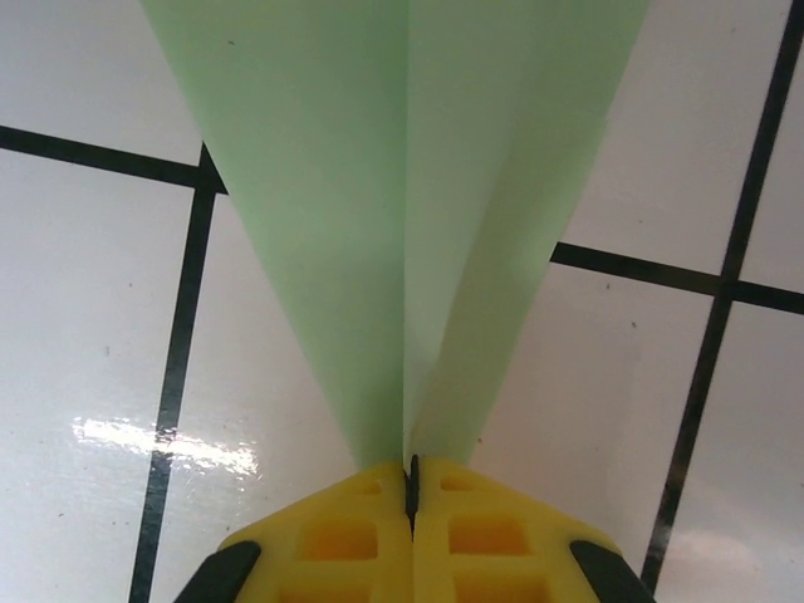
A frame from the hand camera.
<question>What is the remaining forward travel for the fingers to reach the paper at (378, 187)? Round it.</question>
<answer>0.02 meters</answer>
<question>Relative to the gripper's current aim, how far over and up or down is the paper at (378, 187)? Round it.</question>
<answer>left by 0.01 meters, up by 0.05 meters</answer>
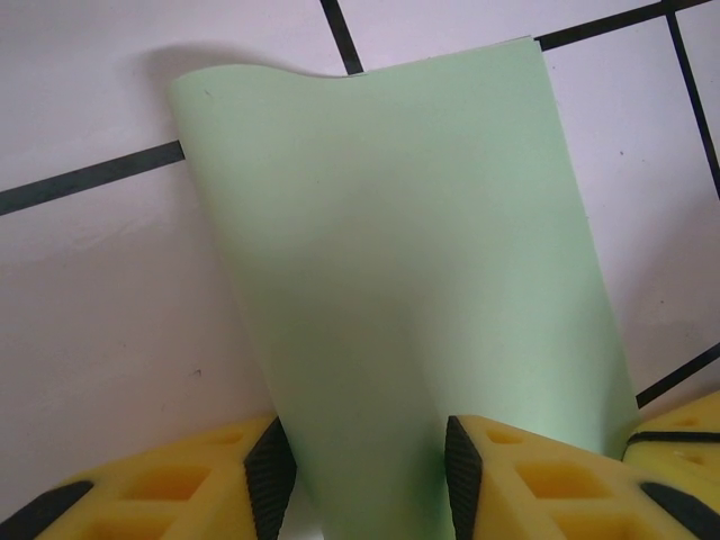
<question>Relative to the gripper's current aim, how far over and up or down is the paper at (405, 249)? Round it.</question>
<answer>right by 0.01 meters, up by 0.03 meters</answer>
